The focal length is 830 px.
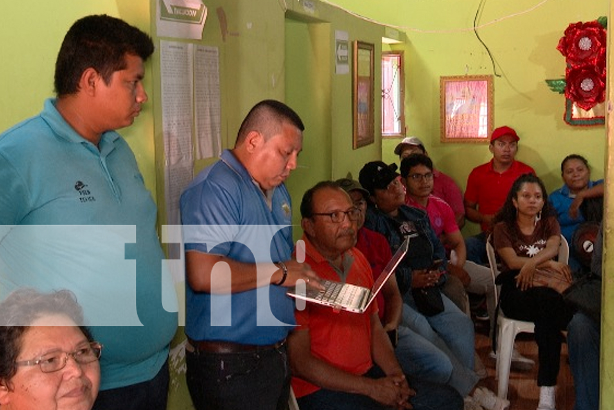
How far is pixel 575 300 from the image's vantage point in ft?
11.1

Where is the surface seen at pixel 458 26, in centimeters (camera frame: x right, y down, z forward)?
(133, -156, 726)

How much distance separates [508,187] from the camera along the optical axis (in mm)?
6844

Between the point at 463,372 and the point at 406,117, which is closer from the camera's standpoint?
the point at 463,372

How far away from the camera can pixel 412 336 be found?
4078mm

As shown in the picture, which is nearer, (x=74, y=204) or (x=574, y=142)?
(x=74, y=204)

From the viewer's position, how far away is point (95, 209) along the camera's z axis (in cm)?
212

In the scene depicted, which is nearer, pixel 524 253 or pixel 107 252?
pixel 107 252

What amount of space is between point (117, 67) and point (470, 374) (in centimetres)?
273

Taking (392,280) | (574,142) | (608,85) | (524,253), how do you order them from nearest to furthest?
(608,85), (392,280), (524,253), (574,142)

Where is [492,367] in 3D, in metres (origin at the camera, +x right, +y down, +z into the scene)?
(1.17, 1.02, 5.21)

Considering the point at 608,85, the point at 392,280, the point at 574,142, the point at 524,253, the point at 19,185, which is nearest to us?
the point at 19,185

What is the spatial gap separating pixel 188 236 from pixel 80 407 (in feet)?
2.94

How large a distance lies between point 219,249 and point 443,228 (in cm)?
317

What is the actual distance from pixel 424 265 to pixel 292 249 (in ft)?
5.59

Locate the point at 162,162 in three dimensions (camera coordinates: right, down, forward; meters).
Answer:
(-0.50, -0.15, 2.87)

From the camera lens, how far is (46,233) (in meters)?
2.05

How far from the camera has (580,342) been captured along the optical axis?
3850 millimetres

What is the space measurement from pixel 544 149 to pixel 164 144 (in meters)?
4.99

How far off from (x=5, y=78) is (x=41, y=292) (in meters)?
0.78

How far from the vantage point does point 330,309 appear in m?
3.20

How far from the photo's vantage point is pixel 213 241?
2480mm

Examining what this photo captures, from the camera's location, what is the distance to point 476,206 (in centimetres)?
709
